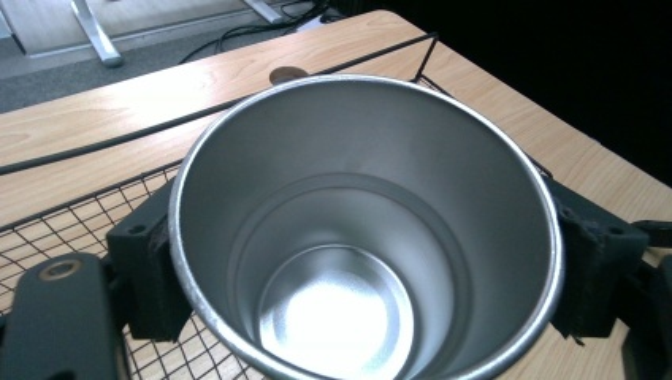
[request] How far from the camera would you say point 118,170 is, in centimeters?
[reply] 29.9 cm
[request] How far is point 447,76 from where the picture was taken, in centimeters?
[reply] 45.7 cm
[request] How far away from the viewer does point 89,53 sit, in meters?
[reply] 1.387 m
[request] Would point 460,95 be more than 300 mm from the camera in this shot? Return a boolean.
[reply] true
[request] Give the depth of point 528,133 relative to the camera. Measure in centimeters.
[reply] 40.5 cm
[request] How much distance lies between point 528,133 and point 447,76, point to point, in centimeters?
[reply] 12.7 cm
